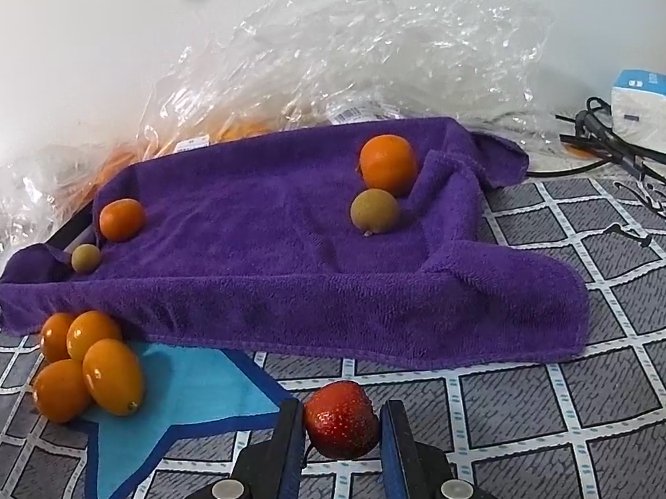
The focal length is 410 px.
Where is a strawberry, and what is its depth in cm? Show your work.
Pixel: (341, 420)
Edges: (327, 384), (354, 459)
Apparent size = √((354 − 327)² + (459 − 384)²) = 80 px
Real size ≈ 2.2 cm
Depth = focal length × real size ÷ apparent size = 410 × 2.2 ÷ 80 = 11.3 cm
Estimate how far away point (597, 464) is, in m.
0.113
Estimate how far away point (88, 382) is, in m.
0.170
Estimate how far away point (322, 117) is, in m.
0.336
